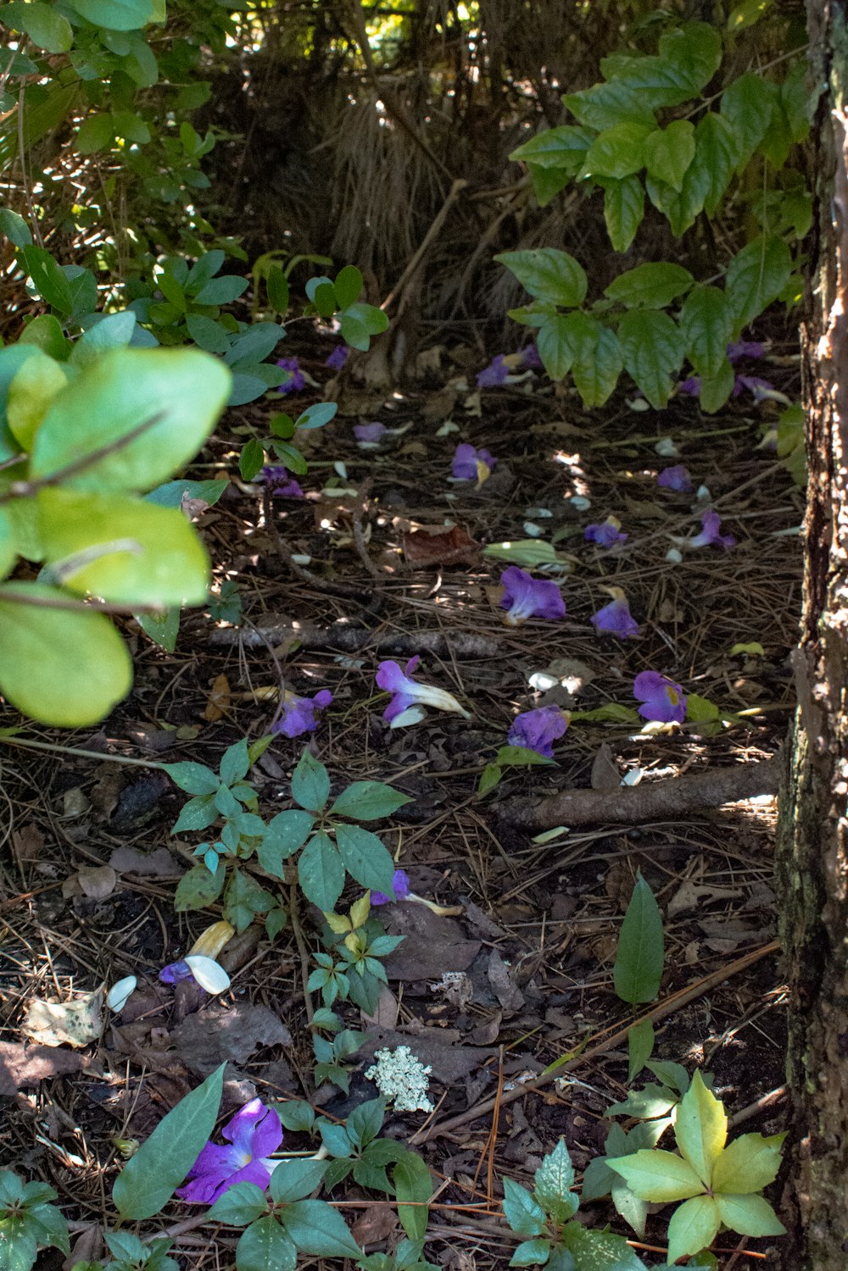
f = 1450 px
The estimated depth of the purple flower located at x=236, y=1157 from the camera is eighty-three centimetres.
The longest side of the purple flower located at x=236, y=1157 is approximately seven centimetres.
